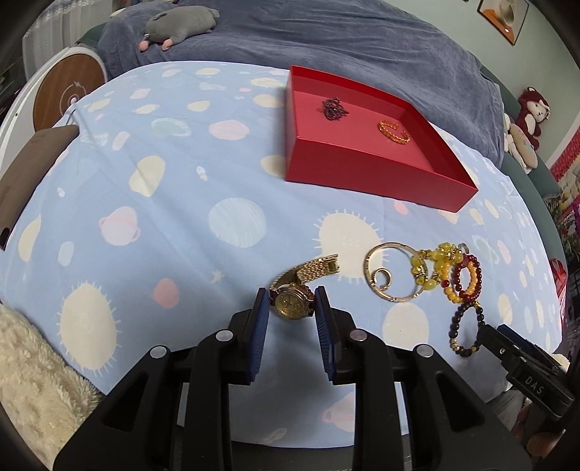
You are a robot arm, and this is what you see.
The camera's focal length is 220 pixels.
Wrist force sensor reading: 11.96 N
distance camera the gold watch located at (293, 304)
Use inches.
Answer:
Approx. 4.9 inches
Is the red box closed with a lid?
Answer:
No, the red box is open at the top.
I'd like to know which is nearer the camera: the surface at (286, 193) or the surface at (220, 217).
Answer:
The surface at (220, 217)
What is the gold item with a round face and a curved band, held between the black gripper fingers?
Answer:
Watch
What is the distance between the camera and the red box located at (377, 181)? Use inches.
Answer:
Approx. 8.0 inches
What's farther from the viewpoint: the surface at (316, 220) or the surface at (425, 126)?
Answer:
The surface at (425, 126)
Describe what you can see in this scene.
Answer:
A black gripper is holding a gold watch above a light blue surface covered in pale spots. An open red box with a couple of small items inside sits at the back, and beaded jewelry and a gold ring-shaped piece lie to the right. Stuffed toys and grey fabric are visible in the background.
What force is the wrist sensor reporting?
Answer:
11.96 N
